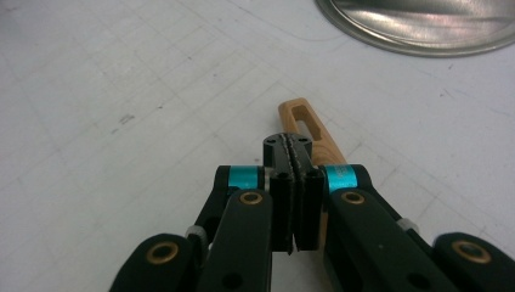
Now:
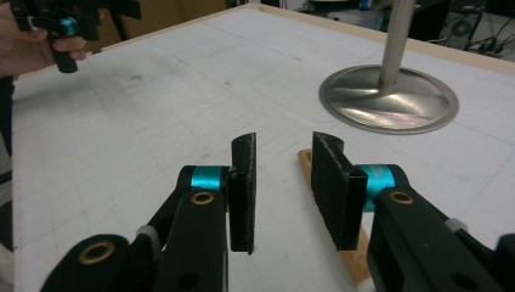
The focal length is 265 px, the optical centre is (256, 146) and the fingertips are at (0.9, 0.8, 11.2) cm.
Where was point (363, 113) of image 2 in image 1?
[389, 20]
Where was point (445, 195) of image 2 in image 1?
out of view
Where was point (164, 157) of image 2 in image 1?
[60, 126]
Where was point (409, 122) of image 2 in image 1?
[470, 33]
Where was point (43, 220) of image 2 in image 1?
out of view
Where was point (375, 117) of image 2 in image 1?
[410, 26]
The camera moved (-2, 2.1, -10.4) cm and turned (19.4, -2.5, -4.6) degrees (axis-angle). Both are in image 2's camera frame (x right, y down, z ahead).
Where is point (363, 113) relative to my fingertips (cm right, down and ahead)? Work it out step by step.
In image 1: (389, 20)
Lens distortion: small
Without the rotation = (389, 20) rotated by (-19.4, 2.5, 4.6) degrees = (397, 127)
Parallax in x = 397 − 363 = 34 px
Pixels from centre = 397 − 256 = 141 px
Depth = (focal length × move right − pixels from centre × move ahead) / parallax = (265 × (-2) − 141 × (-10.4)) / 34 = (-530 − (-1466.4)) / 34 = 936.4 / 34 = 27.5 cm
Right of the camera ≈ 11.3 cm
Down from the camera ≈ -3.5 cm
Offset = (right, down, depth) − fingertips = (11.3, -3.5, 27.5) − (0.9, 0.8, 11.2) = (10.4, -4.3, 16.3) cm
Would closing now pinch that exact spot? no
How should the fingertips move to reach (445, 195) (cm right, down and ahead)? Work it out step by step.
In image 1: out of view, so can't triangulate
Depth by eye ≈ 19.8 cm
Right of the camera ≈ 14.3 cm
Down from the camera ≈ 3.7 cm
Offset = (right, down, depth) − fingertips = (14.3, 3.7, 19.8) − (0.9, 0.8, 11.2) = (13.4, 2.9, 8.6) cm
Would closing now pinch that exact spot? no
